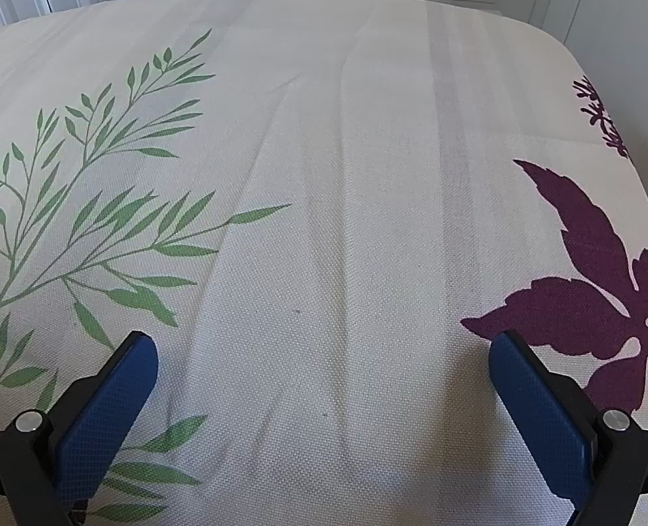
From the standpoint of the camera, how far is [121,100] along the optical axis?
0.175 m

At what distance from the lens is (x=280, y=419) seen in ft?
0.340

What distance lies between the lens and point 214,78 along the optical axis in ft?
0.596

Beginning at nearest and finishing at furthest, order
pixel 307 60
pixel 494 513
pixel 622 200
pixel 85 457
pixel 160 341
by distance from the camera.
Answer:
pixel 85 457 < pixel 494 513 < pixel 160 341 < pixel 622 200 < pixel 307 60

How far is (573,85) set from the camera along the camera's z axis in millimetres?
188

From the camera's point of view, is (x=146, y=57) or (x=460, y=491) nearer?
(x=460, y=491)

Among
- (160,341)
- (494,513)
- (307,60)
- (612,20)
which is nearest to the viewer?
(494,513)

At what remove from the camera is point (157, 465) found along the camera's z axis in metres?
0.095

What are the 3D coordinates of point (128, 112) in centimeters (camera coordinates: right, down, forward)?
(-9.6, -7.1, 17.0)

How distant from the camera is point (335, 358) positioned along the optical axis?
11.2cm

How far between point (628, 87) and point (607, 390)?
0.531m

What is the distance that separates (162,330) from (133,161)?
7.8 centimetres

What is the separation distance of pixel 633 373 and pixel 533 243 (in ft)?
0.202

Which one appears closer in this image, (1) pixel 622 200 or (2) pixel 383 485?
(2) pixel 383 485

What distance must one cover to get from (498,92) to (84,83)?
0.753ft

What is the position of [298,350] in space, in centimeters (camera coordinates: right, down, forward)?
(-0.7, 2.5, 11.4)

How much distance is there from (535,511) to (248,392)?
0.090 meters

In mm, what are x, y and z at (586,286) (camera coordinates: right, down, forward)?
(94, 11, 122)

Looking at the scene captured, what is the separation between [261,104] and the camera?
0.555 feet

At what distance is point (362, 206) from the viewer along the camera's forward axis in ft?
0.458

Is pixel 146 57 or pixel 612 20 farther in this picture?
pixel 612 20

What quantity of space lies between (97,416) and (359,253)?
3.58 inches

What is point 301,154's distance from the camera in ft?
0.499
